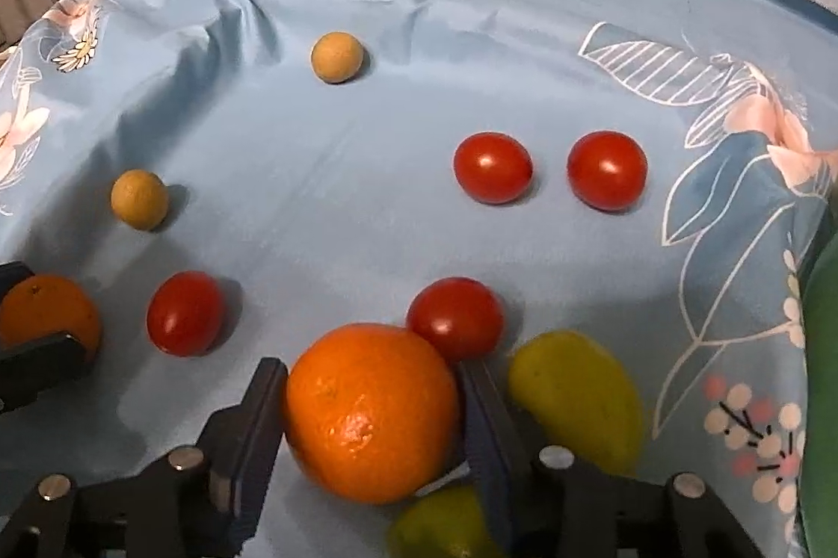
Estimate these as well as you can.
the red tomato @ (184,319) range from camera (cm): 14
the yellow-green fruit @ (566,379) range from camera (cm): 10
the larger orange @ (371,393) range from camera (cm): 9
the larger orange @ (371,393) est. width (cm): 4
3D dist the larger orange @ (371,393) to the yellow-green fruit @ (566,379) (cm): 5
